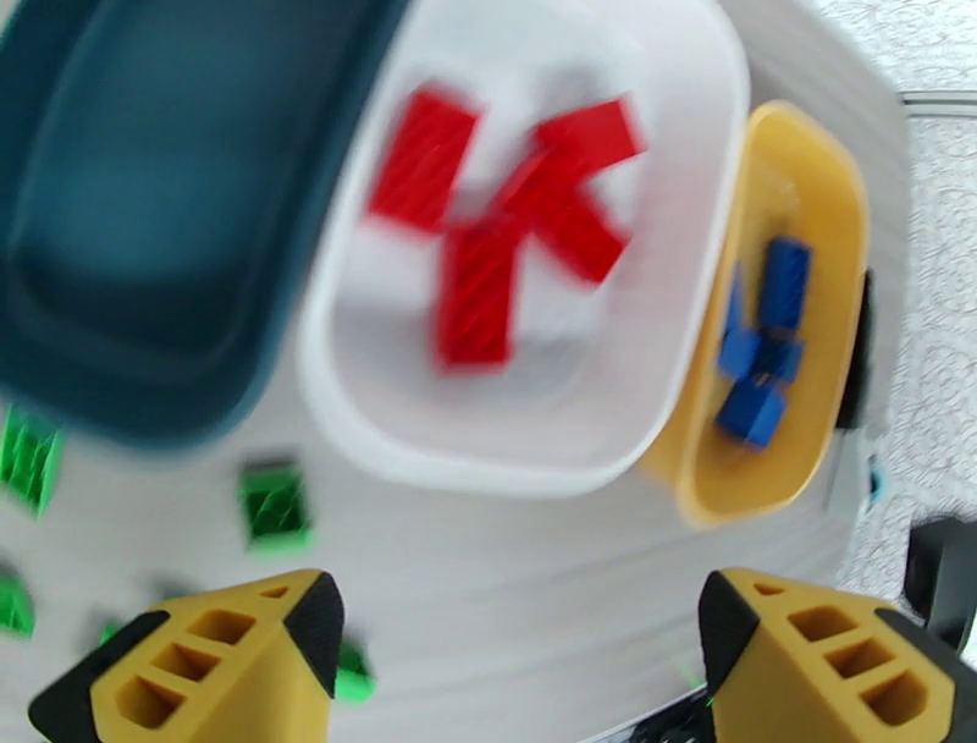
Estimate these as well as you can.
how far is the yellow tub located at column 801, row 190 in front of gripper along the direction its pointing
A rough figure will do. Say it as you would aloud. two hundred seventy-two millimetres
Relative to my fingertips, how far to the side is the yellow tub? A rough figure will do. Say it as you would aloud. two hundred sixteen millimetres to the right
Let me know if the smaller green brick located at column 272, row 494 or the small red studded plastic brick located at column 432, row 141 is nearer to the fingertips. the smaller green brick
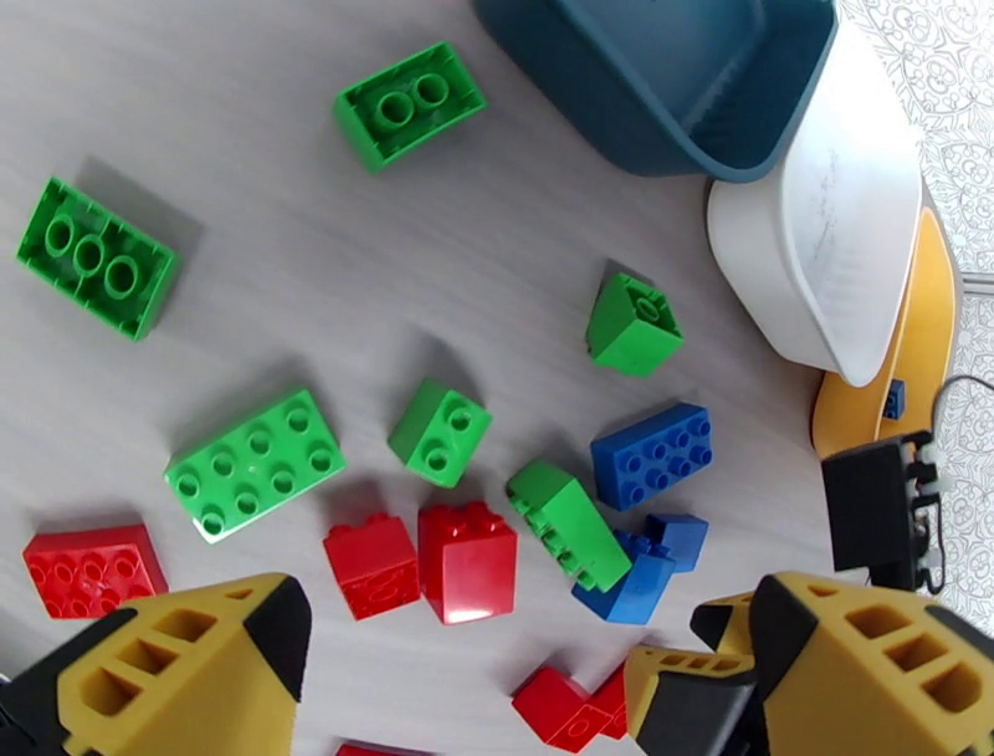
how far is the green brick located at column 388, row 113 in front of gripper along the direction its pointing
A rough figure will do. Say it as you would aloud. one hundred thirty-eight millimetres
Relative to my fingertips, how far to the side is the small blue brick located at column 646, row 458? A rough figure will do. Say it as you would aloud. sixty-three millimetres to the right
